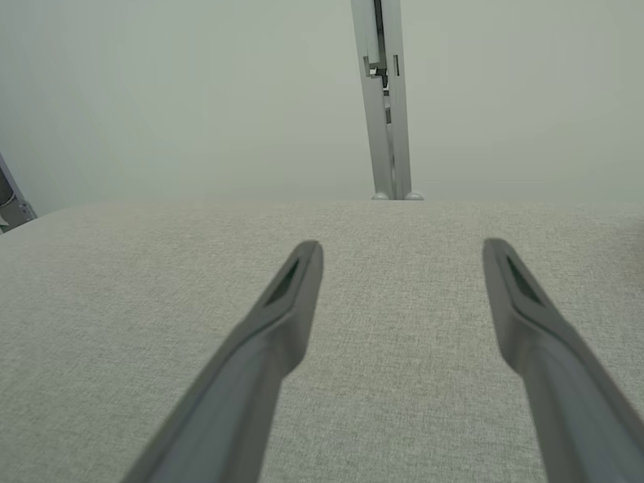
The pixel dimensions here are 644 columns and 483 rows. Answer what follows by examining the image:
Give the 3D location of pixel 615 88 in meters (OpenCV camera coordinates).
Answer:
(0.476, -0.249, 0.577)

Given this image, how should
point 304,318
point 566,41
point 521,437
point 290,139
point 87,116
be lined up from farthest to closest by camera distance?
point 87,116 > point 290,139 > point 566,41 > point 521,437 > point 304,318

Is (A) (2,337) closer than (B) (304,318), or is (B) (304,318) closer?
(B) (304,318)

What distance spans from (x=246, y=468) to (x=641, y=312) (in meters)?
0.30

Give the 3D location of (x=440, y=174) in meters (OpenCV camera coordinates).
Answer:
(0.233, -0.132, 0.766)

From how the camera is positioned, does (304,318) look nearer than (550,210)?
Yes

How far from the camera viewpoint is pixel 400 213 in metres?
0.45

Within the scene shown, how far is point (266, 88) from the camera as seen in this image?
80.6cm

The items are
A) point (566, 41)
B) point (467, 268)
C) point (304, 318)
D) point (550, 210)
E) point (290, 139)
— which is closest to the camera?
point (304, 318)

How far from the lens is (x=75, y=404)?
0.30 meters

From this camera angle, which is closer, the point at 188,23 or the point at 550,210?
the point at 550,210

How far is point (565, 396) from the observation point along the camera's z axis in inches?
2.45

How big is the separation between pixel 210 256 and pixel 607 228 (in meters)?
0.39

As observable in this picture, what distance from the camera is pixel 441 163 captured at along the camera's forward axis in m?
0.75

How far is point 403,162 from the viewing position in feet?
2.56

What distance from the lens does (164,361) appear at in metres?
0.31

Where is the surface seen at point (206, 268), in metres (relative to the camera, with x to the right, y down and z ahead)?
(-0.107, 0.025, 0.407)

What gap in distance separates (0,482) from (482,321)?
31.1cm

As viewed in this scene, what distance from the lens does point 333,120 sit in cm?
79.0

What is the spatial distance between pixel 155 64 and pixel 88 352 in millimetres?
713

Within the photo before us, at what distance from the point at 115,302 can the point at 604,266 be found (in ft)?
1.38

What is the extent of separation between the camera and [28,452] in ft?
0.90

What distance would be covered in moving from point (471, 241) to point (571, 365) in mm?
314
